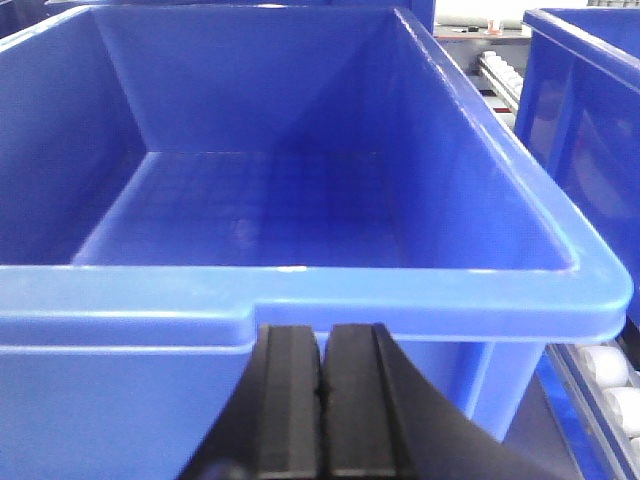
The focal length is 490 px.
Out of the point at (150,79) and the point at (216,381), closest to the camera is the point at (216,381).
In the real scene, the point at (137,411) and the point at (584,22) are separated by 0.55 metres, point to point.
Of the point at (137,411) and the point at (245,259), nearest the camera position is the point at (137,411).
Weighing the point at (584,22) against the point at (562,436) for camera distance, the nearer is the point at (562,436).
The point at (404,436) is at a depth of 0.07 metres.
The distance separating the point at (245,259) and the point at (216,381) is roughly 0.24 metres.
